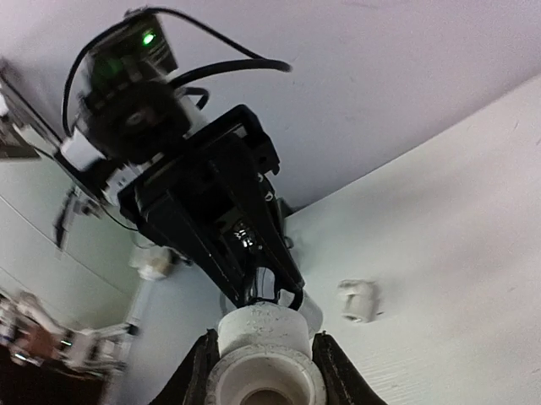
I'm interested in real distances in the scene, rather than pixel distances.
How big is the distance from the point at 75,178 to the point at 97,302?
71.03 inches

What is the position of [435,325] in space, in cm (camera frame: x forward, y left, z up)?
(28.8, -20.6, -14.7)

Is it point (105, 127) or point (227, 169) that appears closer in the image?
point (105, 127)

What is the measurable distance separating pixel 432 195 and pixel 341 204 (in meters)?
0.182

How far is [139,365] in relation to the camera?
0.601 metres

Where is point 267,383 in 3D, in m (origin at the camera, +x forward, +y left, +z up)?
(0.077, -0.001, -0.055)

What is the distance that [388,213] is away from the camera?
46.0 centimetres

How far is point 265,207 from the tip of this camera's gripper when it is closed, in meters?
0.071

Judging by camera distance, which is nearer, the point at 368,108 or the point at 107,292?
the point at 368,108

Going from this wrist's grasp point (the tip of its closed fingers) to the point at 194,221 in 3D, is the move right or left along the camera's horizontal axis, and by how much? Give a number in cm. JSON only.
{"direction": "left", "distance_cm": 3.8}

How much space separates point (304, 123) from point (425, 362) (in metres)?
0.439

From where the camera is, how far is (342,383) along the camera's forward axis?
2.44 inches

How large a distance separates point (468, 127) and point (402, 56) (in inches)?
7.23

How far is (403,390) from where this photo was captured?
10.25 inches

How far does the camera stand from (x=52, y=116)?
1.775ft

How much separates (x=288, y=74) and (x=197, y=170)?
388 millimetres

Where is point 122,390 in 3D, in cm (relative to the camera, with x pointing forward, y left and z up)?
(57.1, 35.6, -47.3)

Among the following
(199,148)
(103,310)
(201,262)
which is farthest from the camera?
(103,310)

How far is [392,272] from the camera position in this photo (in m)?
0.382

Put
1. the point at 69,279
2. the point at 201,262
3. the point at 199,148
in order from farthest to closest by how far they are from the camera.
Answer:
the point at 69,279 > the point at 199,148 > the point at 201,262

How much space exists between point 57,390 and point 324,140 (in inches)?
40.78

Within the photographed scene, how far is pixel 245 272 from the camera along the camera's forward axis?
13.7cm

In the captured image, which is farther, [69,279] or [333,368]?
[69,279]

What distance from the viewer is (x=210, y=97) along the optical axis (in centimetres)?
51.2

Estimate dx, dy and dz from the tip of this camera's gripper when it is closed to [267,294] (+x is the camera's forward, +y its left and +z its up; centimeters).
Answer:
(3.3, 0.1, 1.0)

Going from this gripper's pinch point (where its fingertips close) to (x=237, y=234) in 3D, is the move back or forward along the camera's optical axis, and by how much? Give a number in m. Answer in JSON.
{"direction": "forward", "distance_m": 0.055}

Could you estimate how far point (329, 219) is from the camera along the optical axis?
0.549 meters
